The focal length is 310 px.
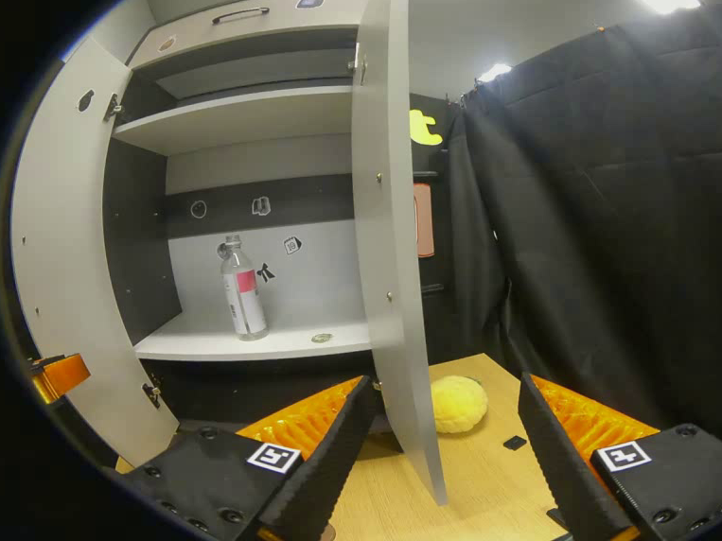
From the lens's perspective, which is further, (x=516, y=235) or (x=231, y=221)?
(x=516, y=235)

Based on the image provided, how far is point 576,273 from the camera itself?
860mm

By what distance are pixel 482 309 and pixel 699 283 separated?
0.90m

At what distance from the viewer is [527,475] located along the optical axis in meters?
0.43

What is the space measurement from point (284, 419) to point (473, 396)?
622mm

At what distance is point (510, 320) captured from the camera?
1.21 meters

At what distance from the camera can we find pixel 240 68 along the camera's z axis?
46.0cm

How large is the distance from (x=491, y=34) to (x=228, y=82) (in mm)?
1753

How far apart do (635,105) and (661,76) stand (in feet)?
0.51

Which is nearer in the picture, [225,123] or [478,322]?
[225,123]

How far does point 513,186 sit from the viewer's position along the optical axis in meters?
1.10

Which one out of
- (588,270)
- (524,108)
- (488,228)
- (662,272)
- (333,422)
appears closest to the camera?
(333,422)

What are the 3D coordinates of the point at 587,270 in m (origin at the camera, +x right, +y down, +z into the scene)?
(0.755, 0.009, 0.813)

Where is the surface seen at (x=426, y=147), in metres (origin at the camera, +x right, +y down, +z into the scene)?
(0.269, -0.631, 1.235)

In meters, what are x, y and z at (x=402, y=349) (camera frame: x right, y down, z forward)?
(0.028, 0.066, 0.213)

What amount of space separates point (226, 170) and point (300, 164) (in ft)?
0.63

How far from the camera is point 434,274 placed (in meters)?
1.19

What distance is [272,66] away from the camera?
1.573 ft

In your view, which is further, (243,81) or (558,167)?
(558,167)

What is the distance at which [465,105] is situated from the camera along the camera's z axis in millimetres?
1368

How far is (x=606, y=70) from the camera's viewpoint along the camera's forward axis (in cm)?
51.7

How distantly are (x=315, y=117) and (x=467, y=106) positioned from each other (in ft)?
4.16

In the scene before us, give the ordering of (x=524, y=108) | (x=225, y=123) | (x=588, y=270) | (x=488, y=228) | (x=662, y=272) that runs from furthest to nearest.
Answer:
(x=488, y=228), (x=524, y=108), (x=588, y=270), (x=662, y=272), (x=225, y=123)
